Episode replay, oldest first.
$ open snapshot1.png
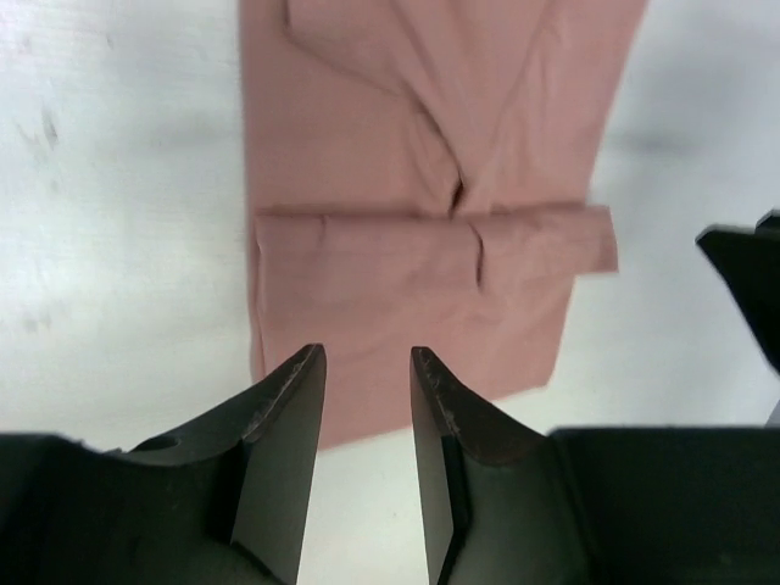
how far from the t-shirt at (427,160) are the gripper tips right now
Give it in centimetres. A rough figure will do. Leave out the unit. 16
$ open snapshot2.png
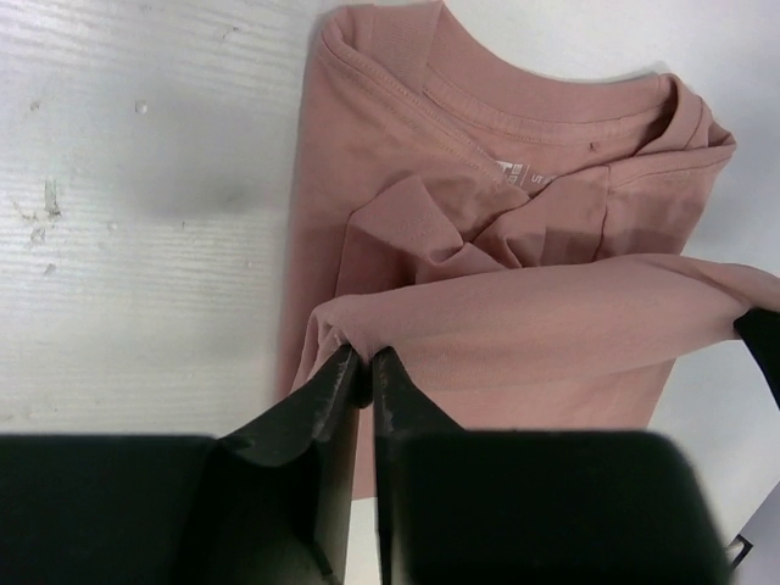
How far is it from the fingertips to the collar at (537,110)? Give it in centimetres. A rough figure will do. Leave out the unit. 15
